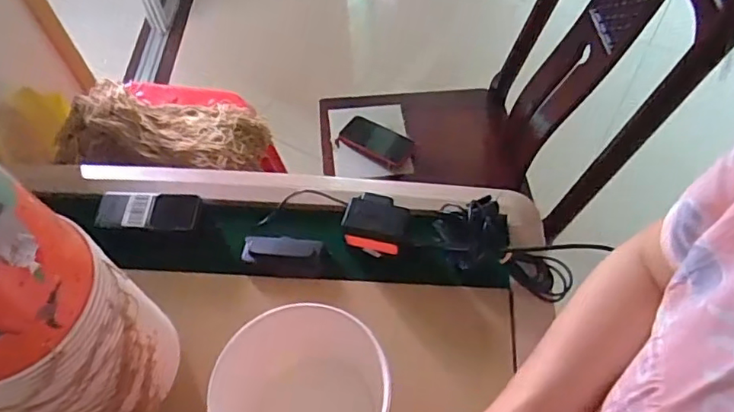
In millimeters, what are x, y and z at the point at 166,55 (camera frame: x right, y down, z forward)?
(-759, -569, 2136)

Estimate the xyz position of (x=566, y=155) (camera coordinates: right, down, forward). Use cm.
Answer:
(36.2, -9.2, 102.4)

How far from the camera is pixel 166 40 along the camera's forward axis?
207.4 cm

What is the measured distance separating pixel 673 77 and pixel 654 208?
5.329 feet

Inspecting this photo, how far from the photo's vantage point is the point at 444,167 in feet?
4.439

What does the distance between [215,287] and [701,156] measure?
2024 millimetres

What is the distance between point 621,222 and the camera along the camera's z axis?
7.351 feet

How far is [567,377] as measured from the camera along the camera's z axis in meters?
0.411

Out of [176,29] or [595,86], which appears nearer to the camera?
[595,86]

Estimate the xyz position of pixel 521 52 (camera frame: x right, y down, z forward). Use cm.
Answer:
(33.2, -33.0, 121.0)

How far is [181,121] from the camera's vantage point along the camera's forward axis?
1031mm

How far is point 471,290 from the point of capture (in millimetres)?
703

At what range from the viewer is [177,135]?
1.003 m

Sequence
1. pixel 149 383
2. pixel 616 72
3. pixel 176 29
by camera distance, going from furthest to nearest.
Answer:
pixel 176 29 → pixel 616 72 → pixel 149 383

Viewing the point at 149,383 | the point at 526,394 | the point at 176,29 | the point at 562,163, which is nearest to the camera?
the point at 526,394

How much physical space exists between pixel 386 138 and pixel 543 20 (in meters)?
0.402

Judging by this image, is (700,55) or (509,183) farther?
(509,183)

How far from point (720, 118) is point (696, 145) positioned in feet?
0.404

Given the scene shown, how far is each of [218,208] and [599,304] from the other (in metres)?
0.495

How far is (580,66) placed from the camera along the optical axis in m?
0.953

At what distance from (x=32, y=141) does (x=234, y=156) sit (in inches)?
19.90

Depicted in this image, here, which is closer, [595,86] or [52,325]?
[52,325]

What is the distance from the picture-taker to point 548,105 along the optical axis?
3.409 ft
